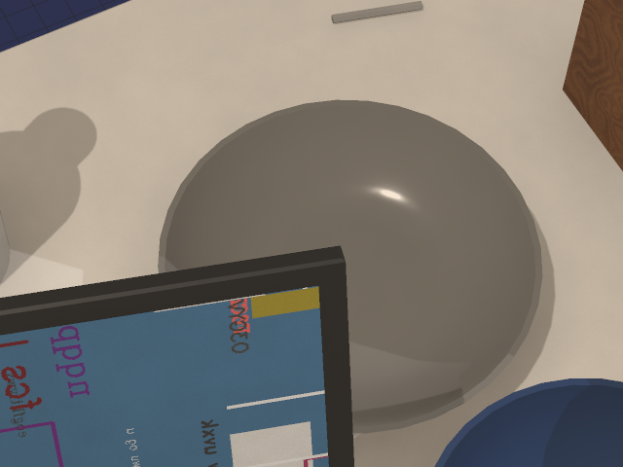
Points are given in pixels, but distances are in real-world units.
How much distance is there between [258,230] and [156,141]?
0.072m

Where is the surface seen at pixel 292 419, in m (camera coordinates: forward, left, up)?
(0.566, 0.006, -0.062)

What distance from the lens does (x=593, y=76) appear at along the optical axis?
0.790 metres

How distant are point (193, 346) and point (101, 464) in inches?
2.29

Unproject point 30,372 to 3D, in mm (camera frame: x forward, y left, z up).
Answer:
(532, 88, -43)

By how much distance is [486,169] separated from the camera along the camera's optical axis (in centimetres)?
76.7

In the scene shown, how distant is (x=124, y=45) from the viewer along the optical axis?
0.837 meters

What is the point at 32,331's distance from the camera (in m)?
0.521

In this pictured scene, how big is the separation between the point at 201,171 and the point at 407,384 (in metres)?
0.133

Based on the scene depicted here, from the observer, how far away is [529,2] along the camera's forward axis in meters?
0.855

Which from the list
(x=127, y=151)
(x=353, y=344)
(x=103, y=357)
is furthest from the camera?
(x=127, y=151)

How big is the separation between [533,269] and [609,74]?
0.103 metres

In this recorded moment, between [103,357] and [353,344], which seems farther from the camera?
[353,344]

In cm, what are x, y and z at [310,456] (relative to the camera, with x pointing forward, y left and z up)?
(57.9, 0.1, -7.6)

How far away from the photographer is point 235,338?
21.19 inches

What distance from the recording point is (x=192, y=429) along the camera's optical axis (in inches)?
22.07

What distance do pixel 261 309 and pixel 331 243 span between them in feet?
0.805

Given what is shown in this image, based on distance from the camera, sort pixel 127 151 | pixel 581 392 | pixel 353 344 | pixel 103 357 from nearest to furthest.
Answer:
pixel 103 357, pixel 581 392, pixel 353 344, pixel 127 151

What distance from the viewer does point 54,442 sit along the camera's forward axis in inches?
21.77

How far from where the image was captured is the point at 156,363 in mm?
539

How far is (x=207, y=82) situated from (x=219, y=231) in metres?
0.094

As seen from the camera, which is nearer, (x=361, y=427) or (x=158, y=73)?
(x=361, y=427)
